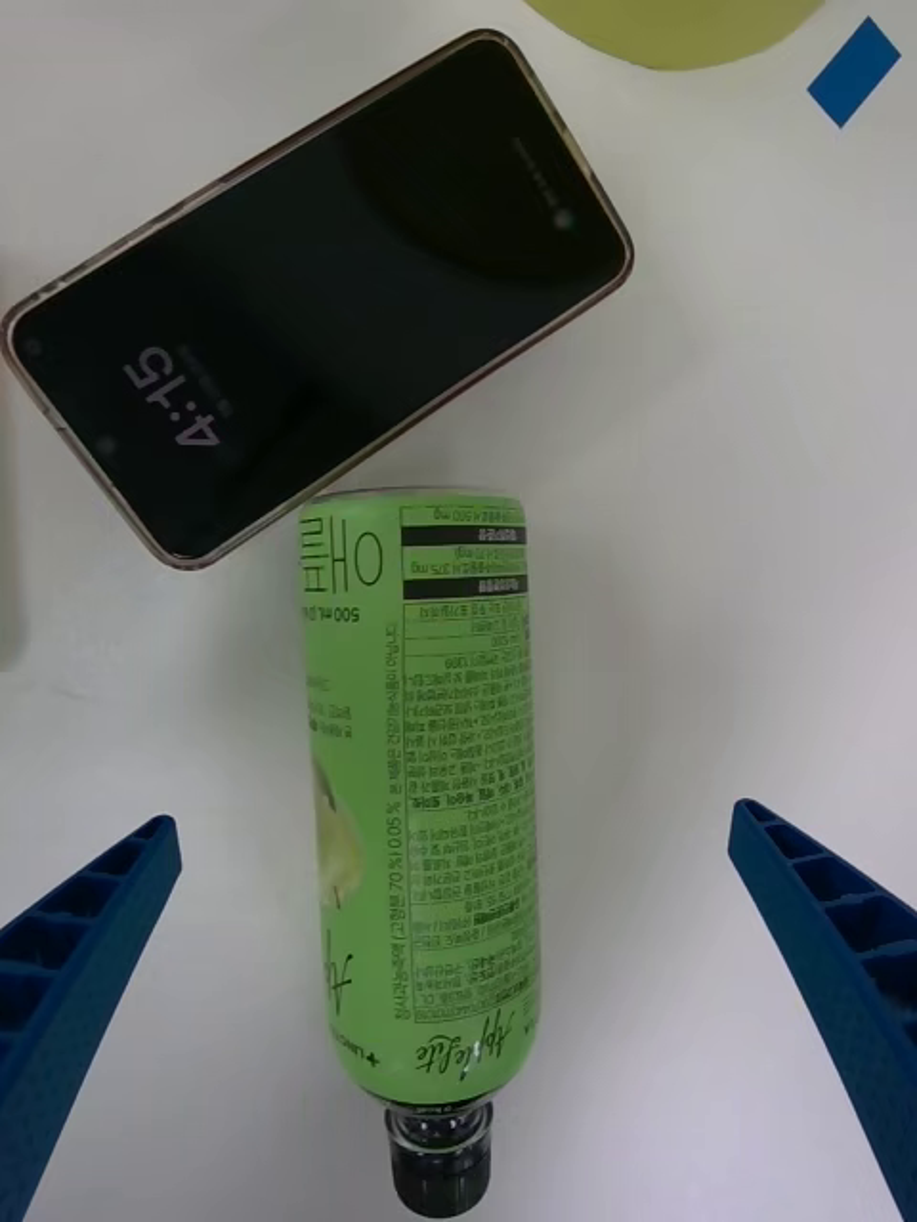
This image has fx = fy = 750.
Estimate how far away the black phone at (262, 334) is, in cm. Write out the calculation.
Physical size ≈ 16.0 cm
Edge pixels: (81, 455), (566, 132)
Apparent size = √((566 - 81)² + (455 - 132)²) = 583 px
Distance from the camera = focal length · physical size / apparent size = 750 · 16.0 / 583 = 20.6 cm
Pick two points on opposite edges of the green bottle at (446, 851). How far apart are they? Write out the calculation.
Physical size ≈ 5.8 cm
Edge pixels: (320, 857), (533, 848)
Apparent size = √((533 - 320)² + (857 - 848)²) = 213 px
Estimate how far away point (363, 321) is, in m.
0.202
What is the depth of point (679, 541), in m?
0.266
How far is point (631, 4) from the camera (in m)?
0.239
